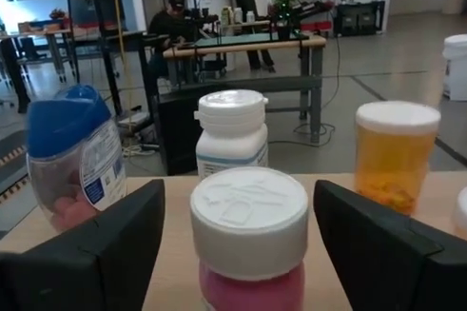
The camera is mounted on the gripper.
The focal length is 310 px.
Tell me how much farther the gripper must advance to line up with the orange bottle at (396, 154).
Along the tool axis, the orange bottle at (396, 154) sits beyond the tool tip by 71 millimetres.
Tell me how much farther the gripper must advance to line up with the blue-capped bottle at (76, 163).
Along the tool axis, the blue-capped bottle at (76, 163) sits beyond the tool tip by 68 millimetres.
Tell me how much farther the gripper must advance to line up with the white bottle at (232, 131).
Along the tool axis, the white bottle at (232, 131) sits beyond the tool tip by 70 millimetres.
